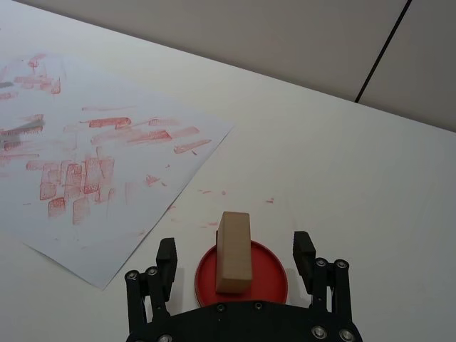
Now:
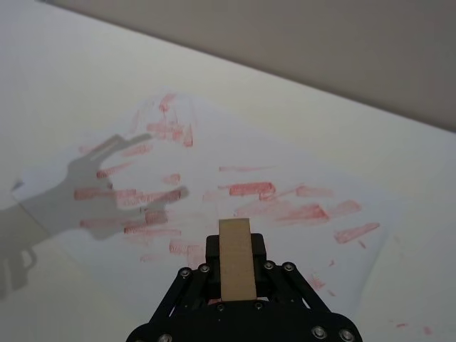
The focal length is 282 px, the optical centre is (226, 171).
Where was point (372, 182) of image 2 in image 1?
[213, 113]
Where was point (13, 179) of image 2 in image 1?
out of view
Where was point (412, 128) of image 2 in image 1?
[253, 78]
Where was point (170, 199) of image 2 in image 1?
[32, 133]
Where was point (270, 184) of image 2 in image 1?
[127, 118]
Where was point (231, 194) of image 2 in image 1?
[90, 127]
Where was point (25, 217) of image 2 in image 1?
out of view
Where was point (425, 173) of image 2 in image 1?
[255, 107]
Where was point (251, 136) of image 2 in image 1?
[116, 85]
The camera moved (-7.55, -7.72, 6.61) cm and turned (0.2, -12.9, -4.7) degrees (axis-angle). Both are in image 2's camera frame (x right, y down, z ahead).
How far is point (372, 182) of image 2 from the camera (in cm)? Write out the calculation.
Same point in image 1: (213, 113)
Lens distortion: small
Without the rotation = (213, 113) rotated by (-0.2, 12.9, 4.7) degrees = (282, 115)
Disparity in x = 282 − 372 = -90 px
Pixels from centre = 282 − 226 = 56 px
Depth = (focal length × move right − pixels from centre × move ahead) / disparity = (282 × (-7.55) − 56 × 6.61) / (-90) = (-2129.1 − 370.16) / (-90) = -2499.26 / (-90) = 27.8 cm
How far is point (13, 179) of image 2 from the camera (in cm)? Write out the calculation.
Same point in image 1: out of view, so can't triangulate
Depth by eye ≈ 26.9 cm
